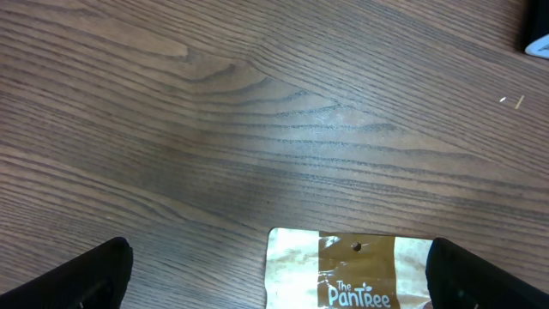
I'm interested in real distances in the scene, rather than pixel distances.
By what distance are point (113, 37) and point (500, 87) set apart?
341 millimetres

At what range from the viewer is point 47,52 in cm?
22.0

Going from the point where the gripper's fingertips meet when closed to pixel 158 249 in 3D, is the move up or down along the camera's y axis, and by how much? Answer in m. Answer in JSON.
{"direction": "down", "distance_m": 0.047}

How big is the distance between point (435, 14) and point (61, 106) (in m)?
0.327

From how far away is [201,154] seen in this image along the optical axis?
0.773ft

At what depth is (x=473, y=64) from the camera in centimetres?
25.0

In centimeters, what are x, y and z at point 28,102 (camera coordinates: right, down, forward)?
(-19.8, -4.2, 22.1)

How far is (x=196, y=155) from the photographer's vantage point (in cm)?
23.5

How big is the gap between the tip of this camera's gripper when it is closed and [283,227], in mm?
154

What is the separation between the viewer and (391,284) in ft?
0.848

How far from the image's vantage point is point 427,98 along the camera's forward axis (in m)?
0.249

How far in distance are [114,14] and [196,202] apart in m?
0.168

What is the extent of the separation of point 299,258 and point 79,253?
188 mm

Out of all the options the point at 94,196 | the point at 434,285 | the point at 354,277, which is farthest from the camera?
the point at 354,277

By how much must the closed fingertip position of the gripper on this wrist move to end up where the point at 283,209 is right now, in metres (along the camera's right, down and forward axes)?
(0.007, 0.013, 0.150)

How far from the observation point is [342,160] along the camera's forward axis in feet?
0.808

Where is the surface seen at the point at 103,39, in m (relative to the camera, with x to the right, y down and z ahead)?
(-0.140, -0.094, 0.224)

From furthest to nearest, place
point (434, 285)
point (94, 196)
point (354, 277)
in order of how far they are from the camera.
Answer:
point (354, 277), point (94, 196), point (434, 285)

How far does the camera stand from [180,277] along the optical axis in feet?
0.791

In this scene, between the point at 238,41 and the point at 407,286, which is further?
the point at 407,286

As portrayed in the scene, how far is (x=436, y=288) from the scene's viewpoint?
0.083 m

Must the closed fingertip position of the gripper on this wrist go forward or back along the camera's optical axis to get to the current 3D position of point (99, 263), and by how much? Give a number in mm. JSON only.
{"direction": "back", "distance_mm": 18}

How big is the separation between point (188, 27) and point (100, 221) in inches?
6.96

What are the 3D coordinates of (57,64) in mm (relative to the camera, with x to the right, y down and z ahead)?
(-176, -73, 222)

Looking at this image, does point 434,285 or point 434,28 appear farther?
point 434,28

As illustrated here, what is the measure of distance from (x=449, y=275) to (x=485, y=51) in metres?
0.258
